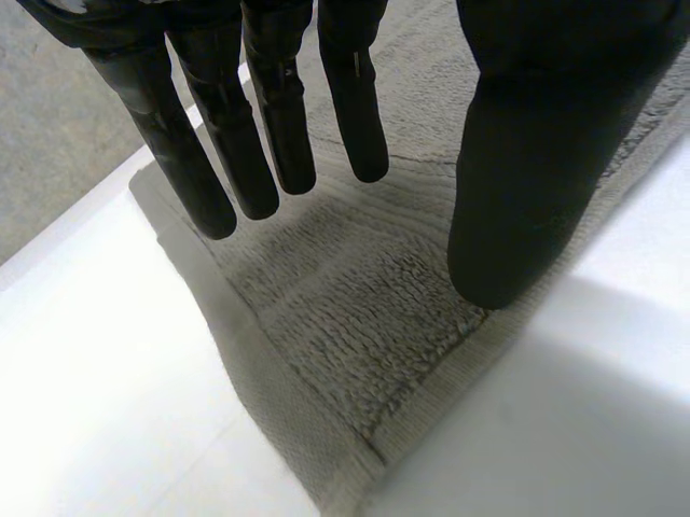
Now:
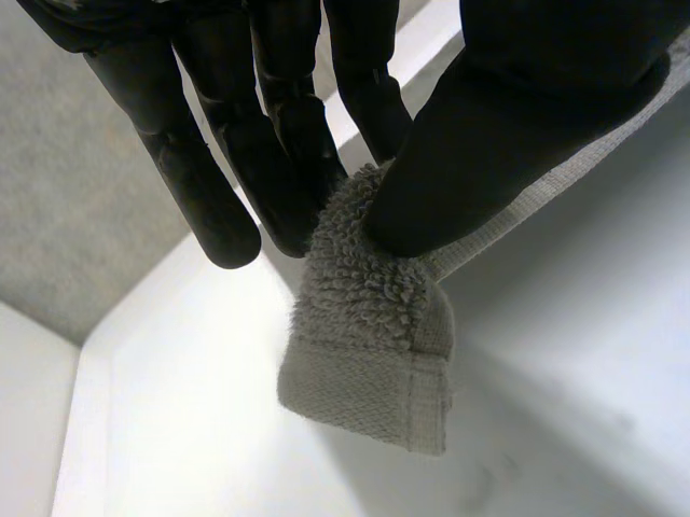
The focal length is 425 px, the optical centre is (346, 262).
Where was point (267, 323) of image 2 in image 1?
[130, 274]
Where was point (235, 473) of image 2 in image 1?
[49, 446]
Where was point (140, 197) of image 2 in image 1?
[20, 150]
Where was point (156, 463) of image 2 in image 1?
out of view
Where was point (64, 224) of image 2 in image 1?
out of view
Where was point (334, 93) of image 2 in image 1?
hidden
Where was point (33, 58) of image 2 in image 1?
out of view
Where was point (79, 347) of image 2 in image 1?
out of view
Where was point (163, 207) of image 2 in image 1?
[50, 163]
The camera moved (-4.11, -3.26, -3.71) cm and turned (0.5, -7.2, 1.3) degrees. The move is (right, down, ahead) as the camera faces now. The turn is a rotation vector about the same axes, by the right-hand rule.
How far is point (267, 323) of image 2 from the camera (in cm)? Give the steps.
Same point in image 1: (130, 274)
Lens distortion: small
With the camera's turn undone = (130, 274) rotated by (-0.5, 7.2, -1.3) degrees = (194, 281)
Parallax in x = 194 - 267 = -73 px
Pixels from centre = 194 - 346 = -152 px
Depth = (focal length × move right - pixels from centre × move ahead) / parallax = (425 × (-4.11) - (-152) × (-3.71)) / (-73) = (-1746.75 - 563.92) / (-73) = -2310.67 / (-73) = 31.7 cm
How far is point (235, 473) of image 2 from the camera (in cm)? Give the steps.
Same point in image 1: (49, 446)
Lens distortion: small
With the camera's turn undone = (49, 446) rotated by (-0.5, 7.2, -1.3) degrees = (125, 442)
Parallax in x = 125 - 235 = -110 px
Pixels from centre = 125 - 346 = -221 px
Depth = (focal length × move right - pixels from centre × move ahead) / parallax = (425 × (-4.11) - (-221) × (-3.71)) / (-110) = (-1746.75 - 819.91) / (-110) = -2566.66 / (-110) = 23.3 cm
